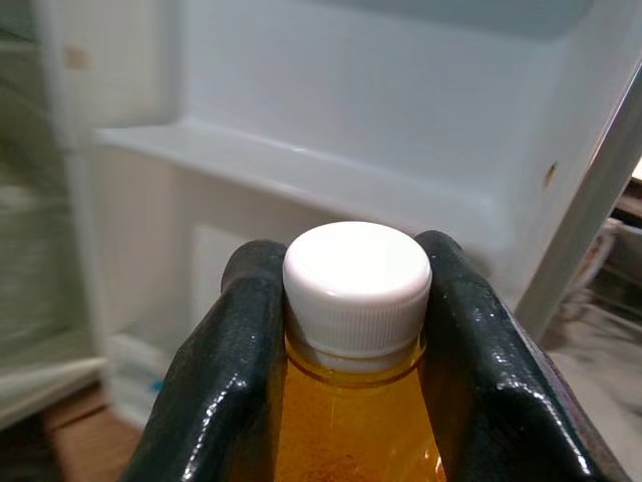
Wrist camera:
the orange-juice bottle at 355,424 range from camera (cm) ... 8.0
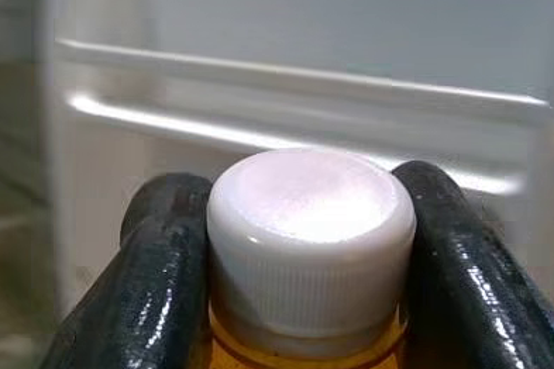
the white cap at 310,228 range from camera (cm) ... 7.1
